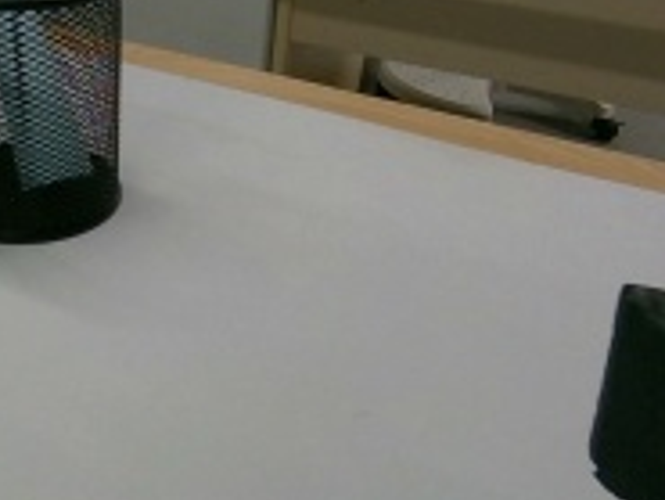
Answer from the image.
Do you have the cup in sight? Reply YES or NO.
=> YES
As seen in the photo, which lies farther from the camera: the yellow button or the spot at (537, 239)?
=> I don't see a yellow button.
